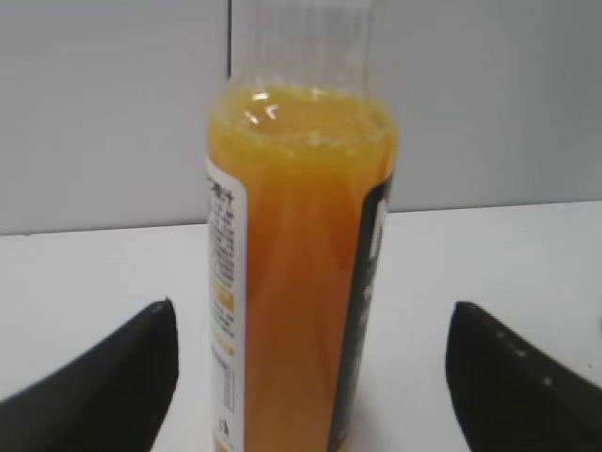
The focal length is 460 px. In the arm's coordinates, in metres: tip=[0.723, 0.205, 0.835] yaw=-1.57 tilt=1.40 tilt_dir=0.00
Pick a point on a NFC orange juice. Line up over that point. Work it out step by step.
NFC orange juice: pixel (299, 282)
Where the gripper would land: (306, 412)
Offset right in the picture: about -0.003 m
Offset up in the picture: about 0.007 m
Picture right, in the arm's axes = (cos(yaw), sin(yaw)) = (cos(-1.57), sin(-1.57)) = (0.001, -1.000)
Picture up, in the arm's axes = (-sin(yaw), cos(yaw)) = (1.000, 0.001)
Move = offset right * picture right + offset up * picture up = -0.003 * (0.001, -1.000) + 0.007 * (1.000, 0.001) = (0.007, 0.003) m
New position = tip + move = (0.723, 0.205) + (0.007, 0.003) = (0.730, 0.208) m
Distance to move = sqrt(0.007^2 + 0.003^2) = 0.008 m
Lined up to begin with (within 0.02 m)? 0.008 < 0.02, so yes
